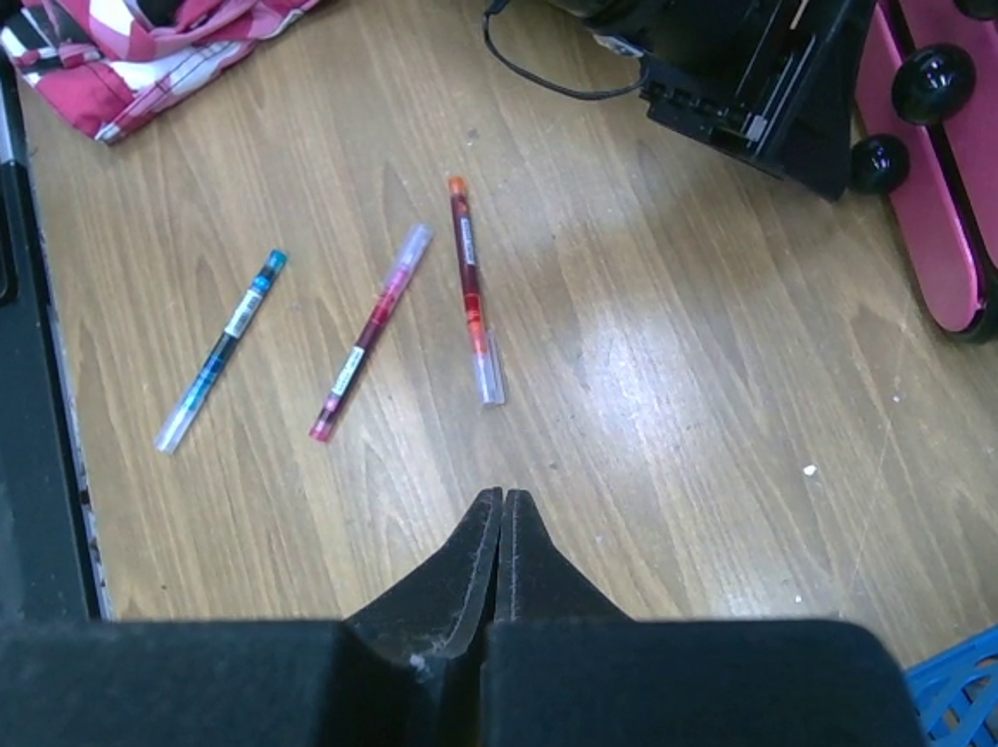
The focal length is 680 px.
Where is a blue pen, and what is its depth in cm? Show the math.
Pixel: (195, 395)
Opposite edges: (161, 451), (282, 252)
Apparent size = sqrt((282 - 161)^2 + (451 - 252)^2) = 233 px
Physical size ≈ 14.3 cm
Depth = focal length * physical size / apparent size = 680 * 14.3 / 233 = 41.7 cm
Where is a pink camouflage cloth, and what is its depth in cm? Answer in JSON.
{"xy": [111, 61], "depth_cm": 44.0}
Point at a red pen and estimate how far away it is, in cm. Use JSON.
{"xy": [487, 371], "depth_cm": 38.1}
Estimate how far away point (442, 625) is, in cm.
7.9
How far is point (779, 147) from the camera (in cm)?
28.2
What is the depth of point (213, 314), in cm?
42.9
